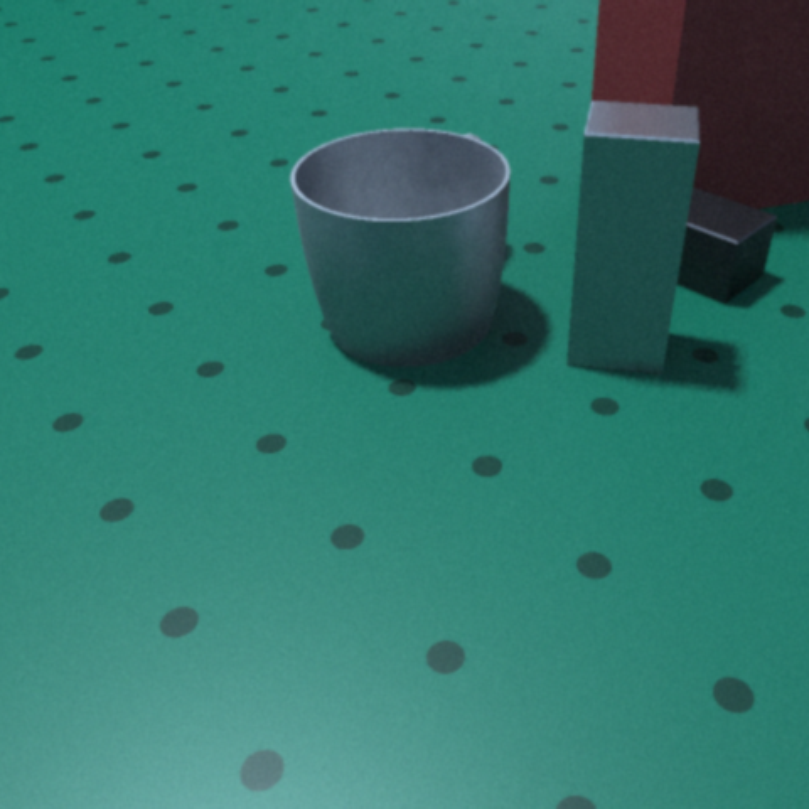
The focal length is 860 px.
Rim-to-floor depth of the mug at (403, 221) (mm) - 67 mm
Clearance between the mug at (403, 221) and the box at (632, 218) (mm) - 30 mm
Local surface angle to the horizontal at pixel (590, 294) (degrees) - 90 deg
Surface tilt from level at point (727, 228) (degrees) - 1 deg
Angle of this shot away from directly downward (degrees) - 51 deg
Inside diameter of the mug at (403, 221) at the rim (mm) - 86 mm
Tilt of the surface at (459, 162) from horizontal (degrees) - 89 deg
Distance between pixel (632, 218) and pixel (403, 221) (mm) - 86 mm
